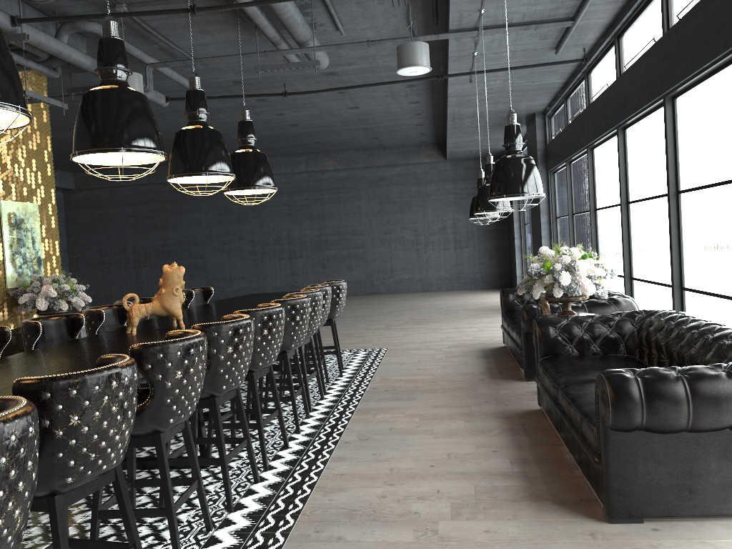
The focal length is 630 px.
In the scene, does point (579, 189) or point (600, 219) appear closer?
point (600, 219)

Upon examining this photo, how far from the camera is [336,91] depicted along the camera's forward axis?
1163cm

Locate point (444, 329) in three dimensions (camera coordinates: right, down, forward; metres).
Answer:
(1.32, 1.03, 10.67)

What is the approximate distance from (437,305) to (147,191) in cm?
1043

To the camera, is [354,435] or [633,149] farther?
[633,149]

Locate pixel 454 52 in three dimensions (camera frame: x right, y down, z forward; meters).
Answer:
(1.11, -2.69, 7.90)

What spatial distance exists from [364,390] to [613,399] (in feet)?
12.1

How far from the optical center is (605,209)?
8.37 meters

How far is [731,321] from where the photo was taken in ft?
15.8

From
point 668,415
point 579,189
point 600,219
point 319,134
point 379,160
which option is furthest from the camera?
point 379,160

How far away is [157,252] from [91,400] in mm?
18472

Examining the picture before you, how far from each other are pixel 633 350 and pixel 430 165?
14.1m

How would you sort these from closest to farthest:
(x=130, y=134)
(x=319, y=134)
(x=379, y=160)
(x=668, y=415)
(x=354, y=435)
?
(x=668, y=415), (x=130, y=134), (x=354, y=435), (x=319, y=134), (x=379, y=160)

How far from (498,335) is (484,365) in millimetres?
2297

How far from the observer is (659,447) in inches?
124

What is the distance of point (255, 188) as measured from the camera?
6.94 m

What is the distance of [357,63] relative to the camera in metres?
9.93

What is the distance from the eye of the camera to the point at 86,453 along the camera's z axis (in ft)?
7.45

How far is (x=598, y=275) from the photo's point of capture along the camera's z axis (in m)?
5.51

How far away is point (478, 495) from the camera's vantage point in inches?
144

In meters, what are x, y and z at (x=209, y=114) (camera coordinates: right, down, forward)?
(-1.42, -1.39, 5.74)

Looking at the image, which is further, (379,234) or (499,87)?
(379,234)

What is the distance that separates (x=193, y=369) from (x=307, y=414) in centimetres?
263
